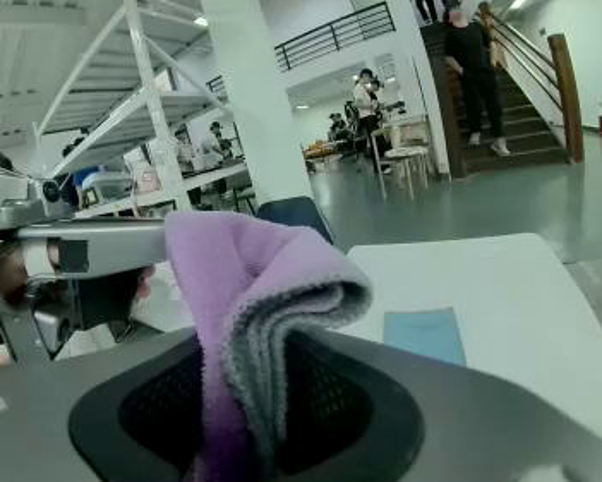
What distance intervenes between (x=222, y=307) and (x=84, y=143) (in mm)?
1647

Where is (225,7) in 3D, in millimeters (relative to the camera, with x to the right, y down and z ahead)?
(-323, -1123, 907)

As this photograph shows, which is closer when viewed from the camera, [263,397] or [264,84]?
[263,397]

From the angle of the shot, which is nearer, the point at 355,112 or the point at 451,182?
the point at 451,182

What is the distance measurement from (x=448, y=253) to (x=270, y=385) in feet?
2.564

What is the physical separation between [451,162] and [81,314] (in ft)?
9.930

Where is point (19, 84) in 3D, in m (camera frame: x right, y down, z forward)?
(-3.237, -1.727, 1.559)

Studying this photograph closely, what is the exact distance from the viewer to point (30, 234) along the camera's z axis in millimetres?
114

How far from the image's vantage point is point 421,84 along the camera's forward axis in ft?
8.372

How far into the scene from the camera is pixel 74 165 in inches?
57.05

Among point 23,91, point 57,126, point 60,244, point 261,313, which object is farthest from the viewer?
point 23,91

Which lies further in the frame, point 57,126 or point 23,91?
point 23,91

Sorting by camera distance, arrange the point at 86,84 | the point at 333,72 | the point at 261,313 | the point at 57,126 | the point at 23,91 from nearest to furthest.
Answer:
1. the point at 261,313
2. the point at 86,84
3. the point at 57,126
4. the point at 23,91
5. the point at 333,72

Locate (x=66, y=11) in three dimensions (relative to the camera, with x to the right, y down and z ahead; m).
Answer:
(-1.833, -1.816, 1.023)

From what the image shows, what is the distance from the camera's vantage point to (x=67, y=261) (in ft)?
0.404

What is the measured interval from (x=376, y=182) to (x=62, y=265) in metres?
3.333

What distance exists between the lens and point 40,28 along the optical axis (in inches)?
36.37

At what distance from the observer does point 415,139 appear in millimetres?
2837

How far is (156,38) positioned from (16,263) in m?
1.432

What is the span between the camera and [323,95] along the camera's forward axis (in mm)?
5220

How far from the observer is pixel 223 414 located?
0.308 feet

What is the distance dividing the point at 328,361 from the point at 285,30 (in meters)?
6.602

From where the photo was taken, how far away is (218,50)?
1.012m
